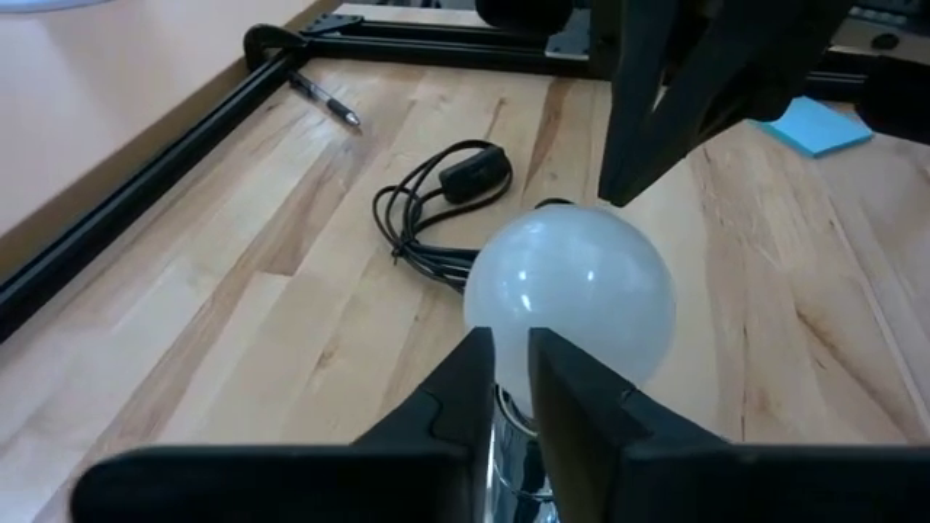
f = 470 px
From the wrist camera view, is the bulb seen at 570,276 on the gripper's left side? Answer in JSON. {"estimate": false}
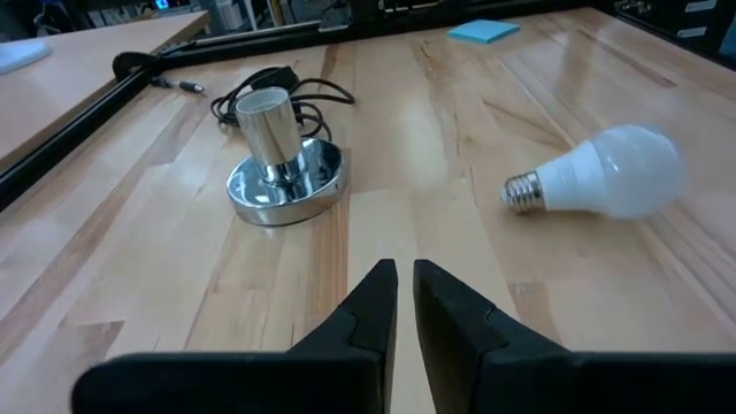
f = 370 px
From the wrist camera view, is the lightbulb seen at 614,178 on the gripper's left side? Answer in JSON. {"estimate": false}
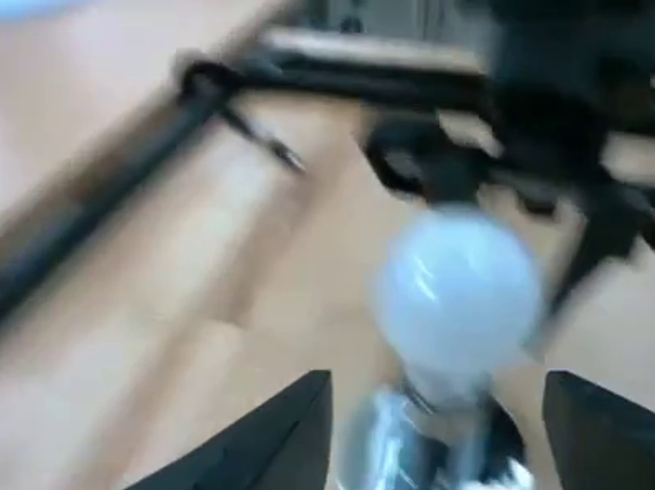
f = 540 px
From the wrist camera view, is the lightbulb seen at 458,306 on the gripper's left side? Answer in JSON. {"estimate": false}
